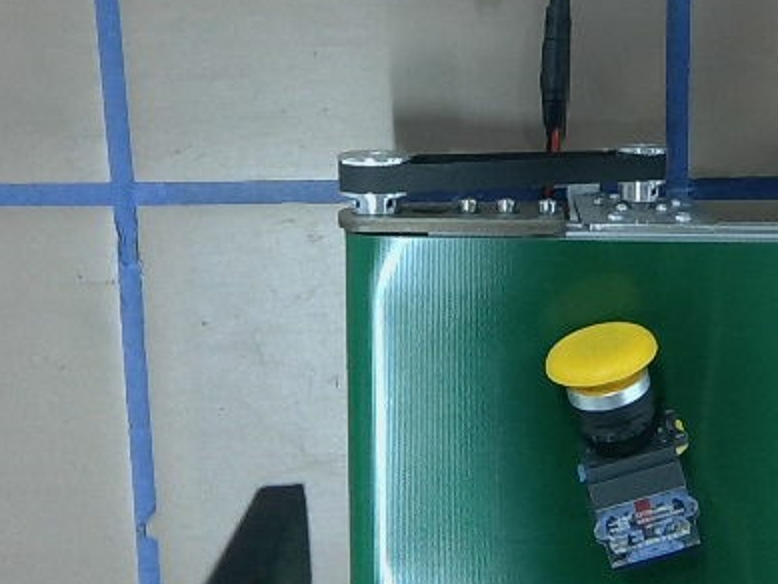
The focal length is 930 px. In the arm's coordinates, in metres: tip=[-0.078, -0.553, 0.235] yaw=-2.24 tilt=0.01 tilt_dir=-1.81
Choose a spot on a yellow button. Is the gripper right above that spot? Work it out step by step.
Yellow button: pixel (601, 359)
Going straight down, the gripper lands at: (545, 277)
Gap right in the picture ≈ 0.018 m
Gap up in the picture ≈ -0.028 m
Picture right, in the arm's axes = (cos(yaw), sin(yaw)) = (cos(-2.24), sin(-2.24)) = (-0.620, -0.784)
Picture up, in the arm's axes = (-sin(yaw), cos(yaw)) = (0.784, -0.620)
Move = gap right × picture right + gap up × picture up = 0.018 × (-0.620, -0.784) + (-0.028) × (0.784, -0.620) = (-0.033, 0.003) m
New position = tip + move = (-0.078, -0.553) + (-0.033, 0.003) = (-0.111, -0.550) m
Distance to move = √((-0.033)² + 0.003²) = 0.033 m
Lined up (within 0.02 m)? 0.033 ≥ 0.02, so no
